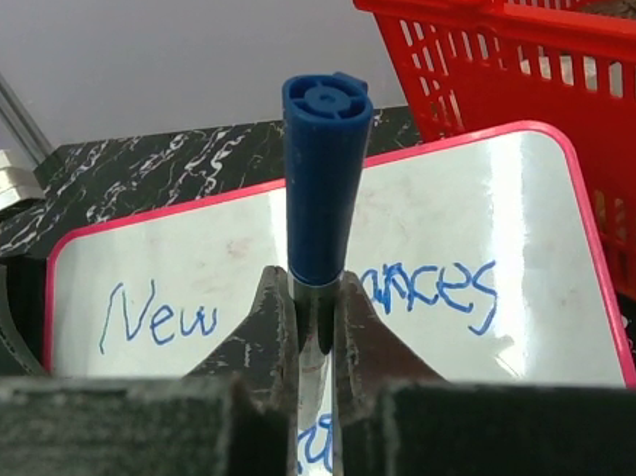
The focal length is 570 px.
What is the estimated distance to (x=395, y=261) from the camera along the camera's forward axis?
0.311m

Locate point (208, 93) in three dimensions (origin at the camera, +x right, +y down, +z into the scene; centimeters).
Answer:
(-16.1, -21.3, 82.9)

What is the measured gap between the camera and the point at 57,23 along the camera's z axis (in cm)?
81.2

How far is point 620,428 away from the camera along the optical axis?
3.3 cm

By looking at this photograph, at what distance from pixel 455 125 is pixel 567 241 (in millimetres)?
195

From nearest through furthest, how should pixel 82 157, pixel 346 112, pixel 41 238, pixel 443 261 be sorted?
pixel 346 112 < pixel 443 261 < pixel 41 238 < pixel 82 157

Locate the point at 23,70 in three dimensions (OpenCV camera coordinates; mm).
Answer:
(-467, -267, 893)

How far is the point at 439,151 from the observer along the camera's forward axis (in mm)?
316

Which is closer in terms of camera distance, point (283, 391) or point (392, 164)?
point (283, 391)

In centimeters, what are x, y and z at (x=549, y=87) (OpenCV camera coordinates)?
(14.2, -9.2, 34.1)

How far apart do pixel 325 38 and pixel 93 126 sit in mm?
451

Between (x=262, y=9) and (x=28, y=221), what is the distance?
445 mm

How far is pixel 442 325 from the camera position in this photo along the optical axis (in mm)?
297

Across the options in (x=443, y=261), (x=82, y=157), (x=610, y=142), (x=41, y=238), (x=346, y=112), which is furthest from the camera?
(x=82, y=157)

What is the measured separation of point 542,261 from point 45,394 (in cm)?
28.4

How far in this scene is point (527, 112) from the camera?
37.3cm

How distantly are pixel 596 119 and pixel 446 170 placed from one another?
99 millimetres

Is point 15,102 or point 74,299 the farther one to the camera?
point 15,102

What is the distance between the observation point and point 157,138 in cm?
89.7

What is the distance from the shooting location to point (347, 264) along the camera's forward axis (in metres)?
0.320

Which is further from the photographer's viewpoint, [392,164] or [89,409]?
[392,164]

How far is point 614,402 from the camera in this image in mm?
34

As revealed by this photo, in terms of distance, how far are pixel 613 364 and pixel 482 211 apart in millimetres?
97
